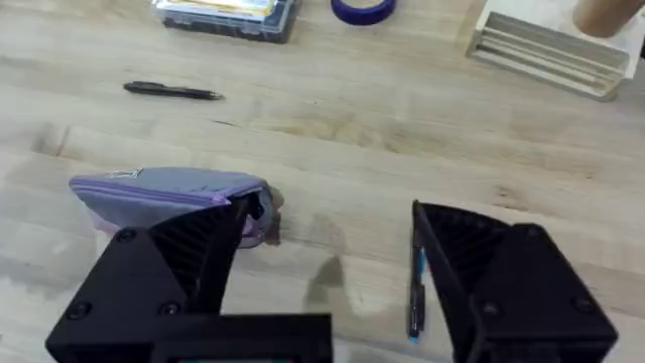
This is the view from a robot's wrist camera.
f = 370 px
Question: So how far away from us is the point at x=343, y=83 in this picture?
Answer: 50.2 centimeters

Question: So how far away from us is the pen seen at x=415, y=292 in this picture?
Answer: 39.8 centimeters

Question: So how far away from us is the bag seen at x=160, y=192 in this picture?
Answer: 37.3 centimeters

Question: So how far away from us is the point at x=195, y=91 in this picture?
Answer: 50.4 centimeters

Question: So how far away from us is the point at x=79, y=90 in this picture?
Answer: 53.2 centimeters

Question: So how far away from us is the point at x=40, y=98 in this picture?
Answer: 53.2 centimeters

